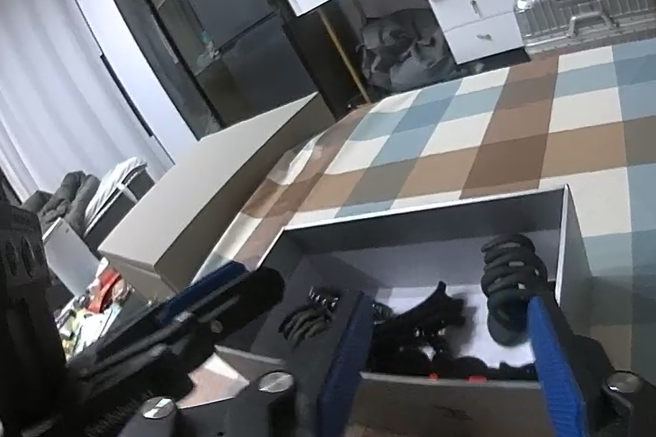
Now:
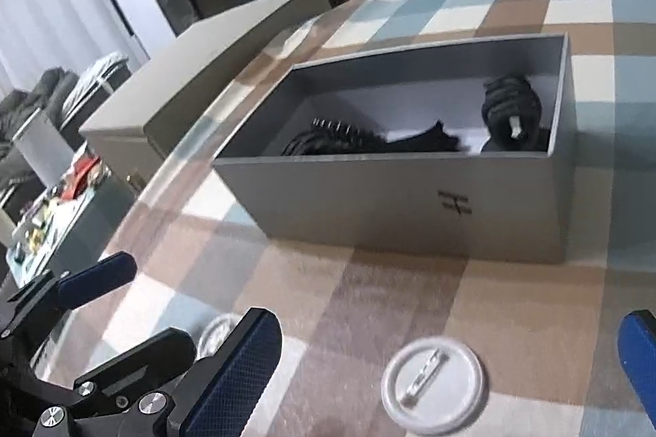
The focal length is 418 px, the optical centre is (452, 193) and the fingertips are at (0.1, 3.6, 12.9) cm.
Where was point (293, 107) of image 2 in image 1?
[292, 268]
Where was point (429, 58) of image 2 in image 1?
[420, 221]
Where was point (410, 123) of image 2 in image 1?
[412, 279]
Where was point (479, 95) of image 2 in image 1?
[480, 255]
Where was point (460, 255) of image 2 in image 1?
out of view
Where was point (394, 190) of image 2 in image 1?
[395, 402]
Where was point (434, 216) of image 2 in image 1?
[437, 419]
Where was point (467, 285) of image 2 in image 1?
out of view
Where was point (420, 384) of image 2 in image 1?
out of view
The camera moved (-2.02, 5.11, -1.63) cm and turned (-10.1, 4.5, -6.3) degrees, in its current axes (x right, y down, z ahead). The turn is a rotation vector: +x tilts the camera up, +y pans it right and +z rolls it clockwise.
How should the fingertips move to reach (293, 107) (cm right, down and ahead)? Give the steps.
Same point in image 1: (292, 268)
Lens distortion: too large to triangulate
Depth by eye: about 26.6 cm
Right of the camera: about -10.8 cm
Down from the camera: about -5.8 cm
Offset = (right, down, depth) - fingertips = (-10.8, -5.8, 26.6) - (0.1, 3.6, 12.9) = (-10.9, -9.4, 13.7) cm
Between the fingers? no
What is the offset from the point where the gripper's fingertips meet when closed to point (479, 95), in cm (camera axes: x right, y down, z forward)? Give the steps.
Same point in image 1: (480, 255)
Lens distortion: small
With the camera's turn undone = (480, 255) rotated by (10.1, -4.5, 6.3) degrees = (444, 182)
Shift in y = 182 - 95 = 87 px
Pixels from centre = 182 - 193 = -11 px
Depth = (focal length * move down - pixels from centre * move ahead) / shift = (418 * 5.11 - (-11) * (-1.63)) / 87 = (2135.98 - 17.93) / 87 = 2118.05 / 87 = 24.3 cm
Right of the camera = (x - centre x) * depth / focal length = (479 - 452) * 24.3 / 418 = 1.6 cm
Down from the camera = (y - centre y) * depth / focal length = (95 - 193) * 24.3 / 418 = -5.7 cm
Offset = (right, down, depth) - fingertips = (1.6, -5.7, 24.3) - (0.1, 3.6, 12.9) = (1.5, -9.3, 11.4) cm
Between the fingers? no
